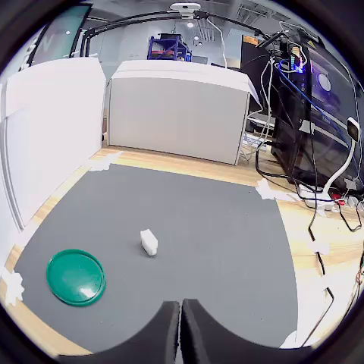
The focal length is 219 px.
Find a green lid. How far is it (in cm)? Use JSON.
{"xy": [76, 277], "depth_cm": 20.1}
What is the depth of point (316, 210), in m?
0.361
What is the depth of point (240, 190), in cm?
41.1
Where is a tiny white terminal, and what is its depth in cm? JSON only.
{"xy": [149, 242], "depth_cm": 25.1}
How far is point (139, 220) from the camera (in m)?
0.313
